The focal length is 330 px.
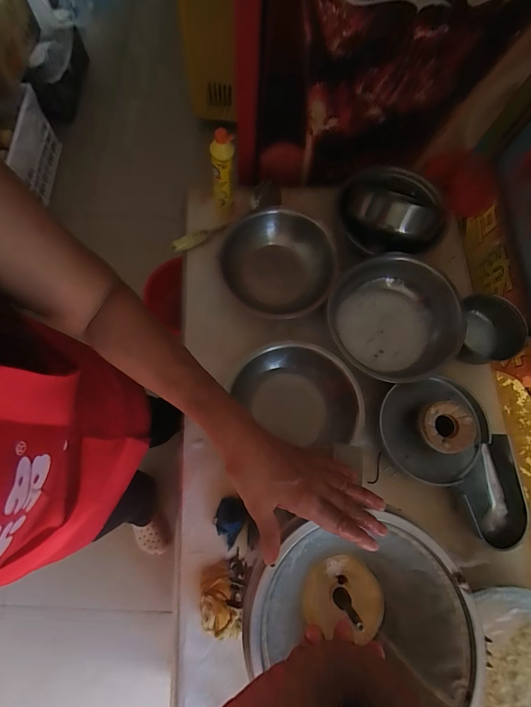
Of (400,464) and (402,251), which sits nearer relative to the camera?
(400,464)

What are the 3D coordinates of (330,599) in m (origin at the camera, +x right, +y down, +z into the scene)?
(0.080, 0.307, 0.406)

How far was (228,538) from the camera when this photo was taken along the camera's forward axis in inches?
27.97

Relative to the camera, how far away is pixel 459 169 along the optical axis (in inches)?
38.39

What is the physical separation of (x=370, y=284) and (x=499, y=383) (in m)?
0.457

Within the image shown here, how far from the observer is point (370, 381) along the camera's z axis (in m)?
0.773

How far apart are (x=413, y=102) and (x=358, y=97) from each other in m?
0.140

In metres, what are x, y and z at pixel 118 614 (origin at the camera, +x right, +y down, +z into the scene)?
(-0.503, 0.888, 1.077)

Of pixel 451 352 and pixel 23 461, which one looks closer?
pixel 23 461

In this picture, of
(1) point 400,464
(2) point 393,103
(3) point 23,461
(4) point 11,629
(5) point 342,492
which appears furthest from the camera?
(4) point 11,629

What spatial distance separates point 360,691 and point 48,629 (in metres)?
1.294

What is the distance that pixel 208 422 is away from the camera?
1.026 feet

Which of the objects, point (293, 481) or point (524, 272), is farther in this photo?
point (524, 272)

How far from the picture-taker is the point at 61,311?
0.288m

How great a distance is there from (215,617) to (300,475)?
51.5cm

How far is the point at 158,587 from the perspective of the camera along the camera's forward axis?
1129mm

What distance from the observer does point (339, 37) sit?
743 millimetres

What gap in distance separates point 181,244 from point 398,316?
2.008 ft

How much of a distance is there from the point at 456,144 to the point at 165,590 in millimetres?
1680

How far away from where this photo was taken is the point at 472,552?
695 mm

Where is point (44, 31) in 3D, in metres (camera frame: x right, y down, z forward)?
(-1.019, -1.486, 1.471)

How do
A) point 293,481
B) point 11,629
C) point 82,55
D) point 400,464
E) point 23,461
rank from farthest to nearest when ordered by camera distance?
point 82,55, point 11,629, point 400,464, point 293,481, point 23,461

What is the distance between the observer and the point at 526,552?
2.517 feet
